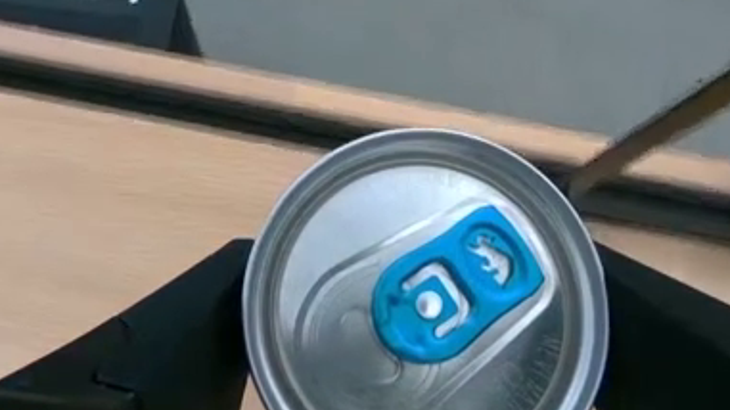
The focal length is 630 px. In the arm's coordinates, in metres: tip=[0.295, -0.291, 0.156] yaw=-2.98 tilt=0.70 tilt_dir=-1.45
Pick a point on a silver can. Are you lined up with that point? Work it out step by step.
Silver can: at (426, 296)
Going straight down, the gripper lands at: (420, 259)
Error right in the picture ≈ -0.001 m
Error up in the picture ≈ -0.008 m
Picture right, in the arm's axes = (cos(yaw), sin(yaw)) = (cos(-2.98), sin(-2.98)) = (-0.987, -0.161)
Picture up, in the arm's axes = (-sin(yaw), cos(yaw)) = (0.161, -0.987)
Move = error right * picture right + error up * picture up = -0.001 * (-0.987, -0.161) + (-0.008) * (0.161, -0.987) = (0.000, 0.008) m
Target = tip + move = (0.295, -0.291) + (0.000, 0.008) = (0.295, -0.283) m
Length of the move = sqrt(0.000^2 + 0.008^2) = 0.008 m
Lined up (within 0.02 m)? 0.008 < 0.02, so yes
